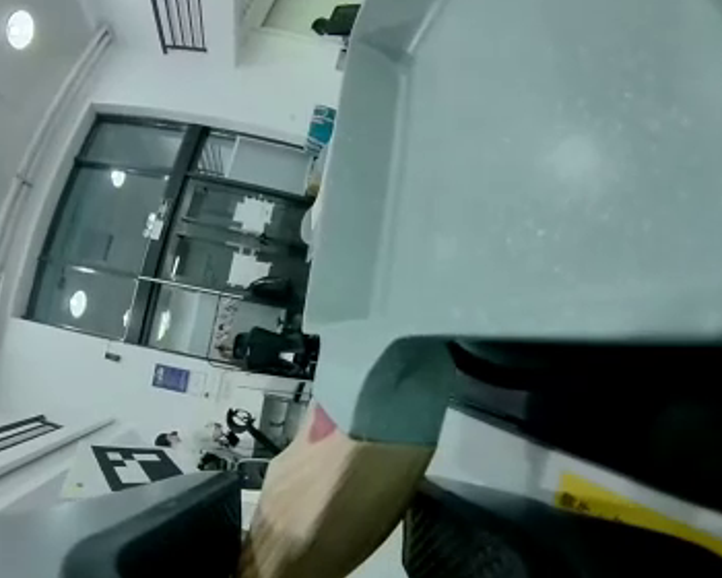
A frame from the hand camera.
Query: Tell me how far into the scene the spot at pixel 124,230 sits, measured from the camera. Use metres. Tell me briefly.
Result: Approximately 3.48m.
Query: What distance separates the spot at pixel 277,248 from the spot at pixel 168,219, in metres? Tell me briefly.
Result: Close to 1.54m.
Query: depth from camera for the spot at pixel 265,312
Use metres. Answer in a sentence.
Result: It's about 3.83m away.
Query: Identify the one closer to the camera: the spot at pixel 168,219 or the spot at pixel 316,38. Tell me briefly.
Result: The spot at pixel 168,219, by the look of it.
